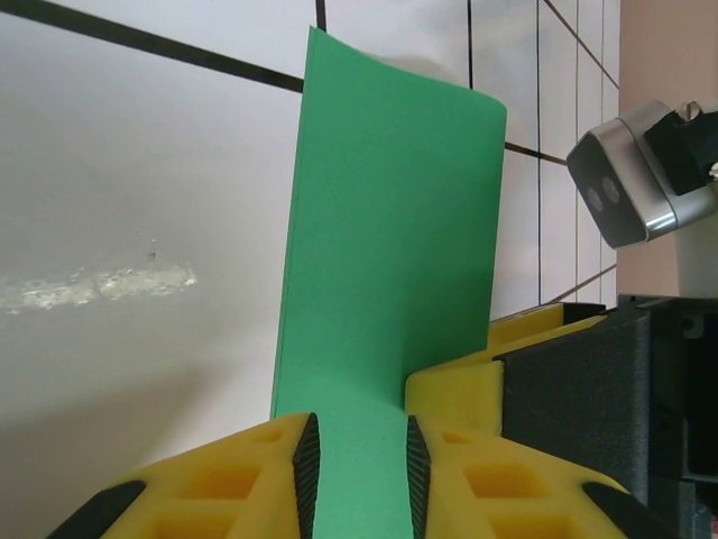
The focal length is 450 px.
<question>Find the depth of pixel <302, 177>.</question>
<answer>12 centimetres</answer>
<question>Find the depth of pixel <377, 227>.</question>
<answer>15 centimetres</answer>
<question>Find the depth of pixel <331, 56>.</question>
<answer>13 centimetres</answer>
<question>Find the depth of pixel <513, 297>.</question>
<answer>25 centimetres</answer>
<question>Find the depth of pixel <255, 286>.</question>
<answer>11 centimetres</answer>
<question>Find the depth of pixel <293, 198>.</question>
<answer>12 centimetres</answer>
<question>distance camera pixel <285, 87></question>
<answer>12 centimetres</answer>
